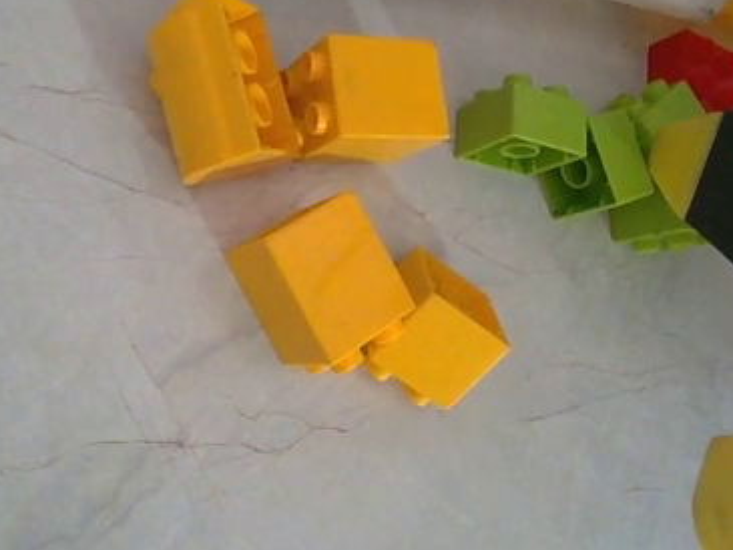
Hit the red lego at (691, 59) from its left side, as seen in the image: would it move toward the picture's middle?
no
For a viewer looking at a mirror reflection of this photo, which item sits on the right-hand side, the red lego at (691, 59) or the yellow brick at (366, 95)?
the yellow brick
